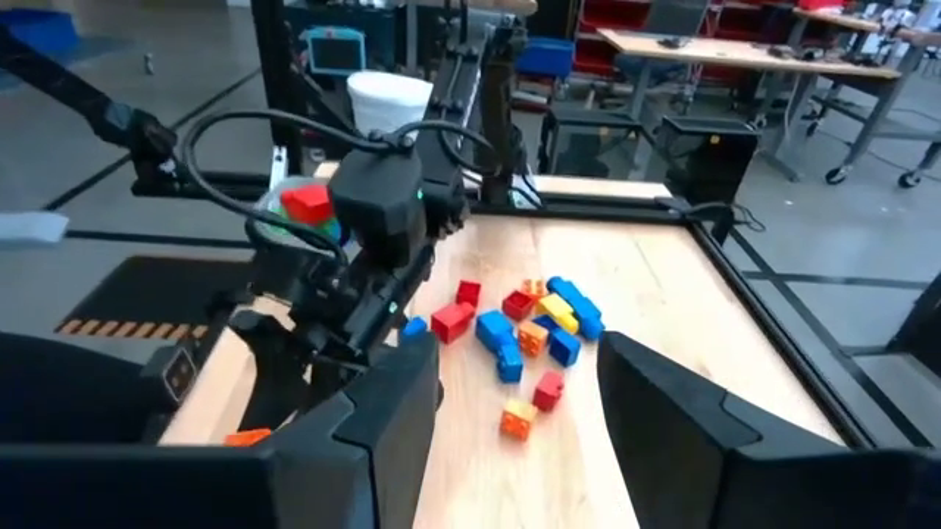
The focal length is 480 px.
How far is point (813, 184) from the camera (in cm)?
330.5
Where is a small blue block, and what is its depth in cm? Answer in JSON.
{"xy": [563, 343], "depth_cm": 57.4}
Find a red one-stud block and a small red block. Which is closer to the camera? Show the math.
Red one-stud block: at (550, 387), depth ≈ 52.4 cm
Small red block: at (518, 301), depth ≈ 64.7 cm
Comparison: 52.4 < 64.7
Closer: red one-stud block
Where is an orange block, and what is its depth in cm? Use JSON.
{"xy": [534, 332], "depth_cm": 58.8}
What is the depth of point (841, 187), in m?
3.290
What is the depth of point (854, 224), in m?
2.839
